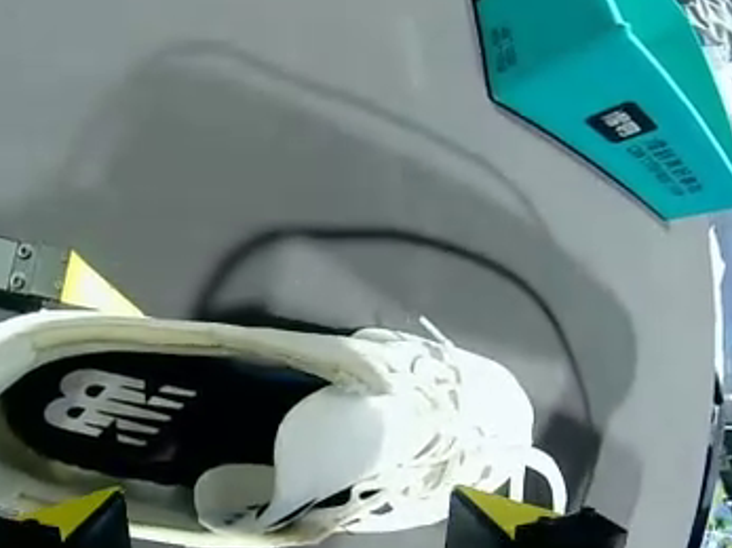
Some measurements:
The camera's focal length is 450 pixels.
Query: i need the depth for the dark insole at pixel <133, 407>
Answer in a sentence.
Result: It's 15.2 cm away.
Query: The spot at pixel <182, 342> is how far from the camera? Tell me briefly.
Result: About 12.3 cm from the camera.
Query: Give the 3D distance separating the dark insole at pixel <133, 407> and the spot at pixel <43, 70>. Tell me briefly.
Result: Looks like 19.9 cm.
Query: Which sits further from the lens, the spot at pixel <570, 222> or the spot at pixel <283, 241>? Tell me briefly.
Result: Farther: the spot at pixel <570, 222>
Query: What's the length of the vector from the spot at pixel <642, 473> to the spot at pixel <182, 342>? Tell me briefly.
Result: approx 53.3 cm
